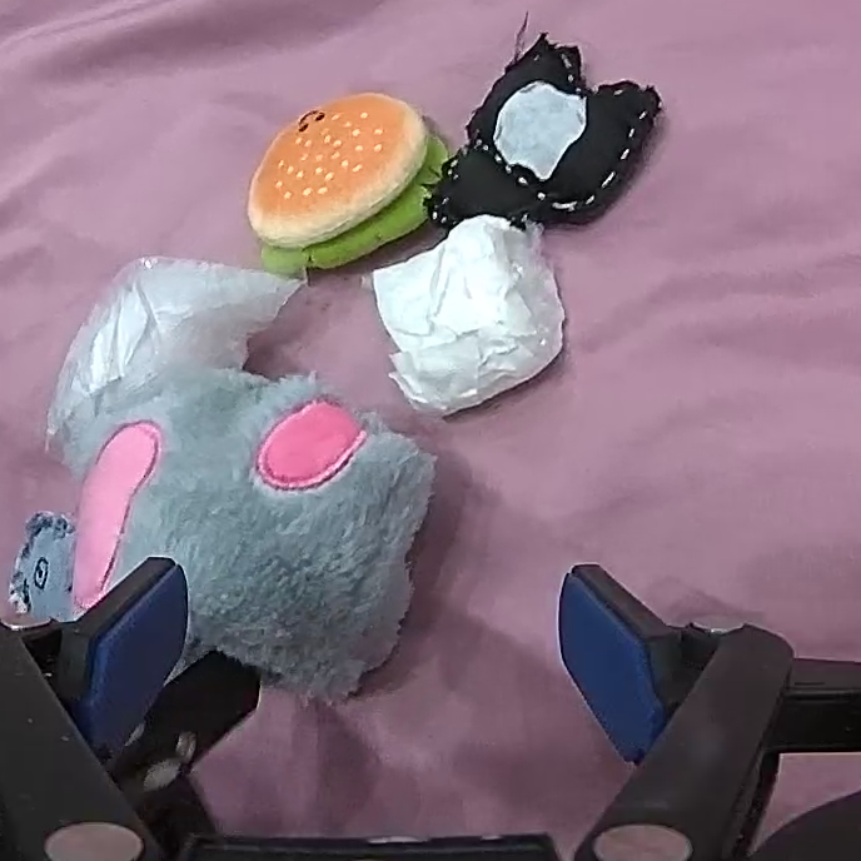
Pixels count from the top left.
Prompt: If the white crumpled packet at pixel x=477, y=319 slid steadily rightward across the picture while the burger plush at pixel x=346, y=182 stayed put, would their side-to-side gap shrink at first?
Response: No.

Prompt: For a person standing opposite the camera and facing it, which side of the black stitched toy is the frayed denim plush at pixel x=45, y=563 on from their point of view, right or left?
Response: Right.

Prompt: Would a small pan to the right move the frayed denim plush at pixel x=45, y=563 closer to the edge of the picture?
Response: Yes.

Prompt: After turning the image a quarter turn counterclockwise, would the burger plush at pixel x=346, y=182 sit above or below the black stitched toy?
Response: Below.

